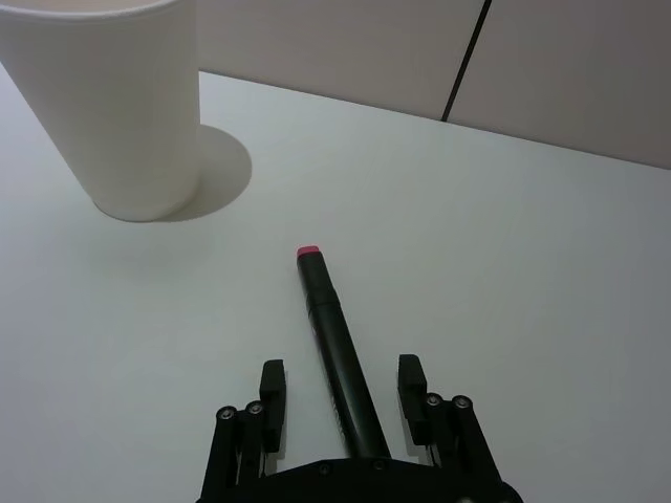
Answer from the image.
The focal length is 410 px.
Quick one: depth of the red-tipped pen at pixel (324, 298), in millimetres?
193
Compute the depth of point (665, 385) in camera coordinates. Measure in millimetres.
205
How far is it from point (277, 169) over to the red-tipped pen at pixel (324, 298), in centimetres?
10.6
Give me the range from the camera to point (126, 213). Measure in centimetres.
22.5
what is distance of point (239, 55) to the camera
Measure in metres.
0.314
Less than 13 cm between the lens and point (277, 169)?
No
